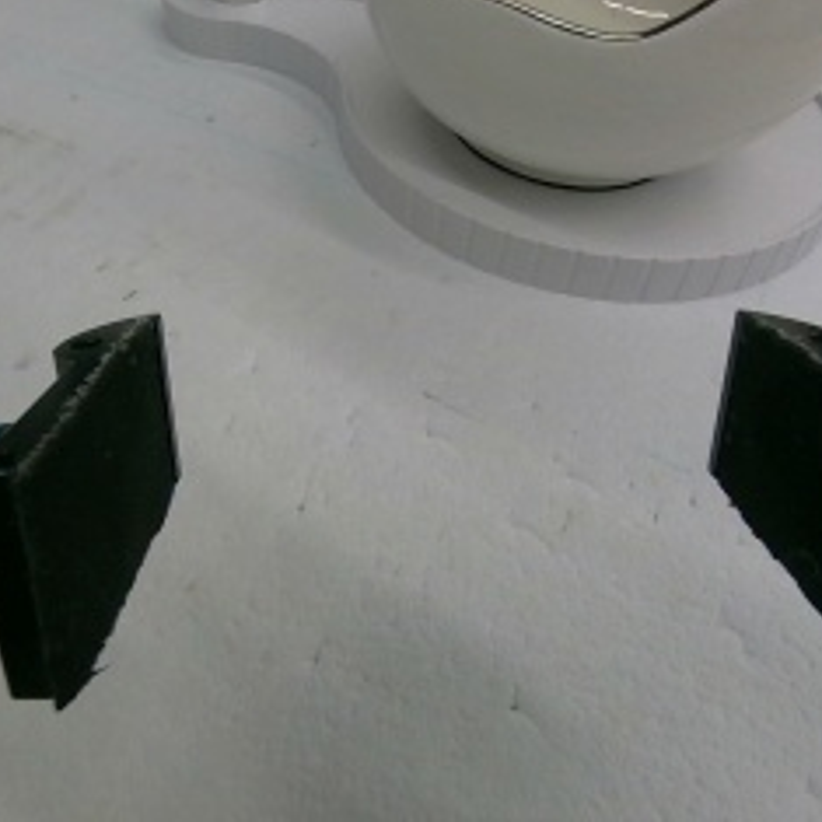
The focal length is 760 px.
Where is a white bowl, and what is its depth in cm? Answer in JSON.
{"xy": [603, 82], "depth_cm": 16.9}
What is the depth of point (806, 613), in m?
0.15
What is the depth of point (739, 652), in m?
0.15
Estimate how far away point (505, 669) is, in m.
0.14
